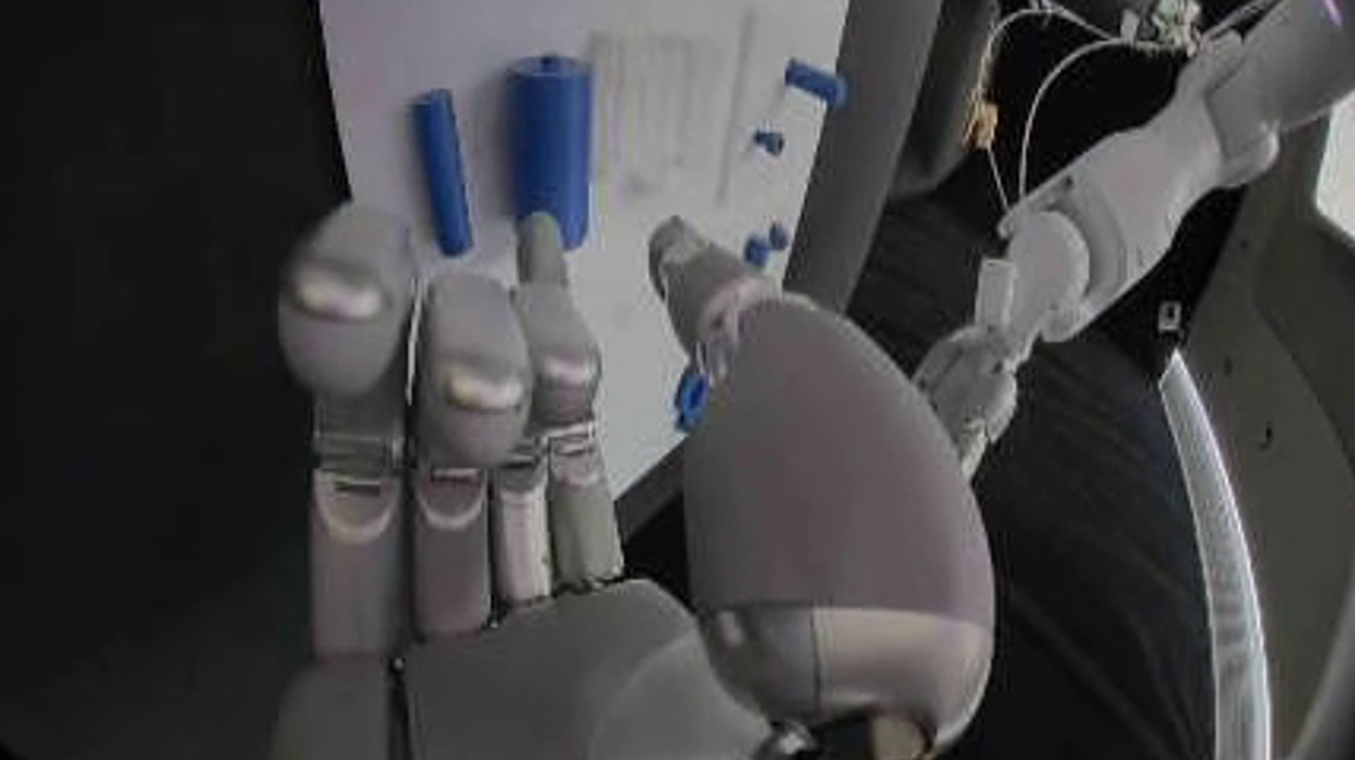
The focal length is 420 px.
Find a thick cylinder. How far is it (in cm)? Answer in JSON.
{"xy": [546, 150], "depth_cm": 14.6}
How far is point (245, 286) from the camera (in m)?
0.12
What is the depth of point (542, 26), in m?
0.15
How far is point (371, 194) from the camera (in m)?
0.14
